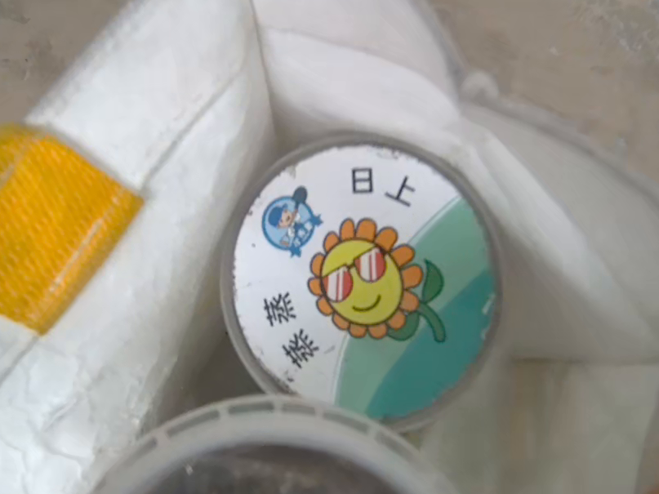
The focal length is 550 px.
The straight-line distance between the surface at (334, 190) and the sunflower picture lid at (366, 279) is 2.7 cm.
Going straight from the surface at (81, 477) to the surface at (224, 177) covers 8.6 cm.
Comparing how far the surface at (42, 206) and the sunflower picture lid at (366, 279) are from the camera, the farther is the sunflower picture lid at (366, 279).
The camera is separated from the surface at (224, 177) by 15.1 cm.
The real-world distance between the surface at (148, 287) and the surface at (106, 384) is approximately 2.7 cm.
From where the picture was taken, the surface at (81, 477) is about 14.4 cm away.
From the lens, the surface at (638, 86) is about 38.7 cm away.
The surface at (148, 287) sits 14.5 cm from the camera.
